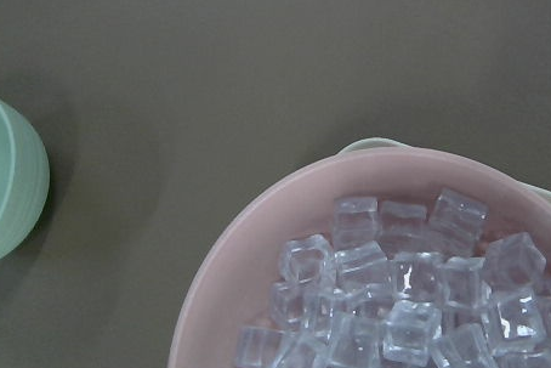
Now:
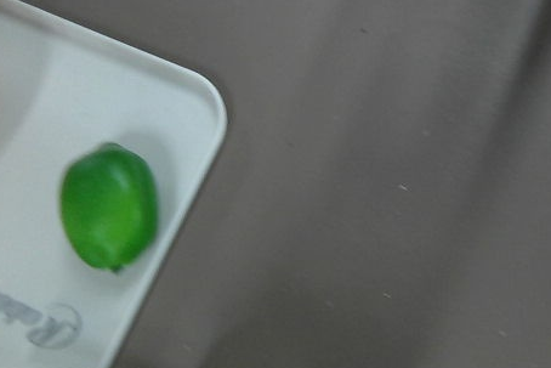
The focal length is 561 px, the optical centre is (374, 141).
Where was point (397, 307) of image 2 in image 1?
out of view
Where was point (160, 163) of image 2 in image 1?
out of view
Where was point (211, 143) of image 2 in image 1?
out of view
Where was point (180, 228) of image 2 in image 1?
out of view
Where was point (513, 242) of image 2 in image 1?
out of view
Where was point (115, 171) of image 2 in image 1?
out of view
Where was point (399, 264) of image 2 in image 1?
out of view
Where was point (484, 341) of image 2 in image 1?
out of view
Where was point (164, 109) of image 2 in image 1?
out of view
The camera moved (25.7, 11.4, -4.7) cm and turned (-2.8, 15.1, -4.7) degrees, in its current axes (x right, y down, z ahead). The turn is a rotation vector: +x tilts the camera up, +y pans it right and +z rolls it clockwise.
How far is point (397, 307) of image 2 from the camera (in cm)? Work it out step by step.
In image 1: out of view, so can't triangulate
Depth by eye ≈ 32.7 cm
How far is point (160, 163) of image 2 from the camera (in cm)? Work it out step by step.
In image 1: out of view, so can't triangulate
Depth by eye ≈ 34.8 cm
